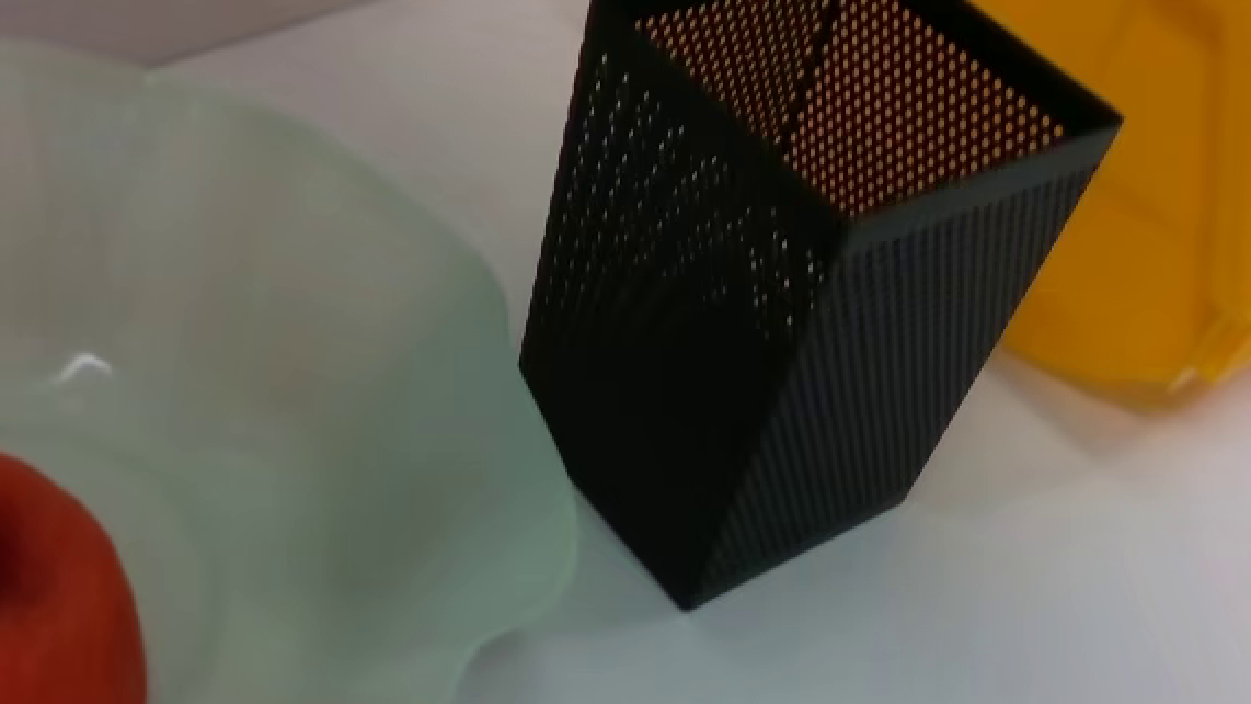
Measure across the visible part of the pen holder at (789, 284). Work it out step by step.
Physical span: about 10.1 cm
Edge pixels: (561, 150), (967, 388)
Apparent span = sqrt((967 - 561)^2 + (388 - 150)^2) = 471 px
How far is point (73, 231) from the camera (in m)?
0.292
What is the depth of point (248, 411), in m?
0.298
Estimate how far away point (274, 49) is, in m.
0.402
